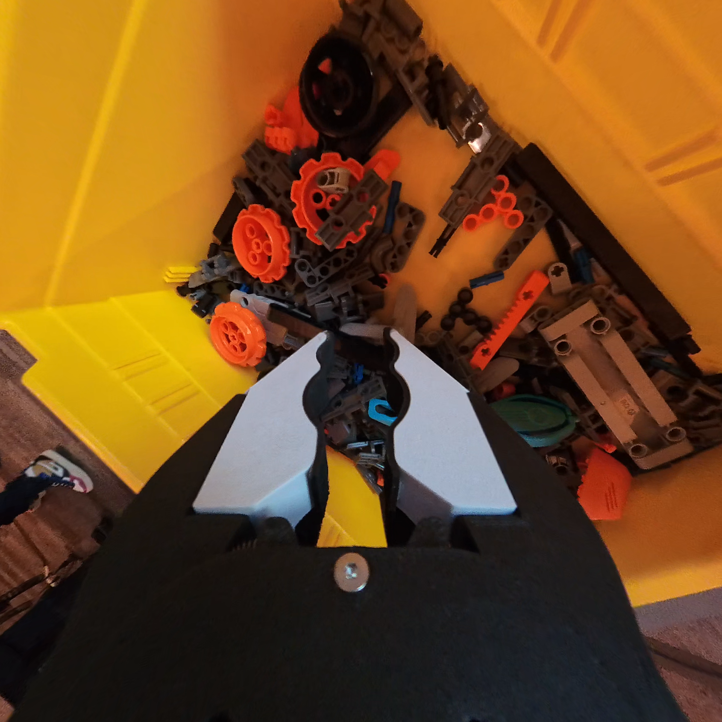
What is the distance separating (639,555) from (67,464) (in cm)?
238.4

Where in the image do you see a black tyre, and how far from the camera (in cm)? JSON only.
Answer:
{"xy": [338, 90], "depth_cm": 12.5}

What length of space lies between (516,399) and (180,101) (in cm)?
19.4

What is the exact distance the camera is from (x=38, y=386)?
0.124 m

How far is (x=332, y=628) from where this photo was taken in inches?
1.74

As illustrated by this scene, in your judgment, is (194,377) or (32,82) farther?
(194,377)

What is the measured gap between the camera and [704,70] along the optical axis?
6.0 cm

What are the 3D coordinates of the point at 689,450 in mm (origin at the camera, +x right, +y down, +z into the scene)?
(151, 41, 140)

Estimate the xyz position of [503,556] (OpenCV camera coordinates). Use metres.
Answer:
(0.026, 0.036, 0.056)

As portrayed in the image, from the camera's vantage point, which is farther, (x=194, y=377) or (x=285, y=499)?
(x=194, y=377)

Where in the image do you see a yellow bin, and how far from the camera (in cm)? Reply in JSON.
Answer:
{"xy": [117, 156], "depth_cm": 11.4}

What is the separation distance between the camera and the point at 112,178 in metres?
0.119

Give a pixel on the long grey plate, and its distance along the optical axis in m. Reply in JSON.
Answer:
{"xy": [609, 375], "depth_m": 0.140}

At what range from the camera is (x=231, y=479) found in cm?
6.9

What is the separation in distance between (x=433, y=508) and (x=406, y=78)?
15.7 centimetres

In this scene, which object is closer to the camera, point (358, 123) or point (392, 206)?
point (358, 123)

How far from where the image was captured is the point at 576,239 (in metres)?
0.132

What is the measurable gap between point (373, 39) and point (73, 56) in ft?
0.346

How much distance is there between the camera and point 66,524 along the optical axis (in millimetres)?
1950

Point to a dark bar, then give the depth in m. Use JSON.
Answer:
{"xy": [351, 346], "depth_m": 0.154}

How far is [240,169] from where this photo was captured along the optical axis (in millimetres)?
158
